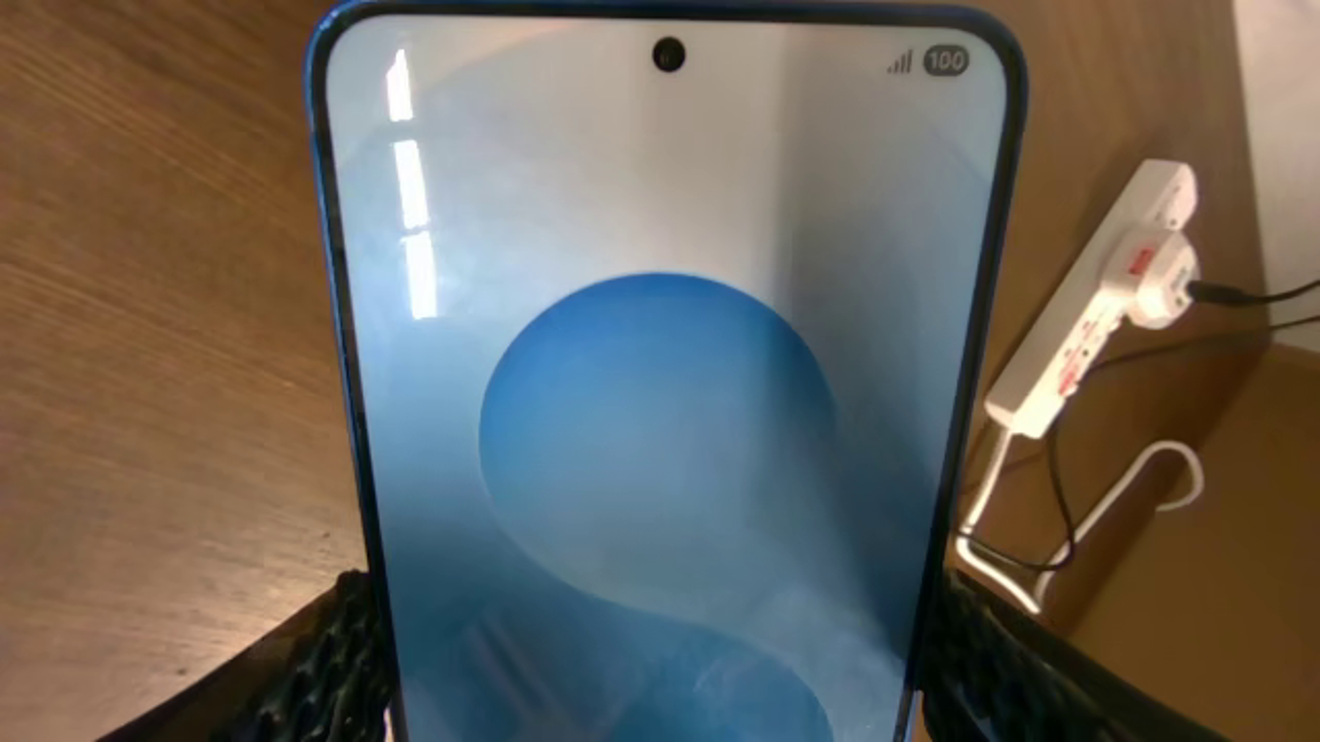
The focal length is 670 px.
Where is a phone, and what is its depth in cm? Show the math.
Position in the image: (667, 196)
Endpoints: (343, 372), (974, 372)
Apparent span = 974 − 343 = 631 px
Actual span ≈ 7.5 cm
Distance from the camera = focal length × actual span ÷ apparent span = 670 × 7.5 ÷ 631 = 8.0 cm
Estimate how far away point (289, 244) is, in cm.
20.6
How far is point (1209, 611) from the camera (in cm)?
69.8
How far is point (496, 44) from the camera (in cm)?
6.9
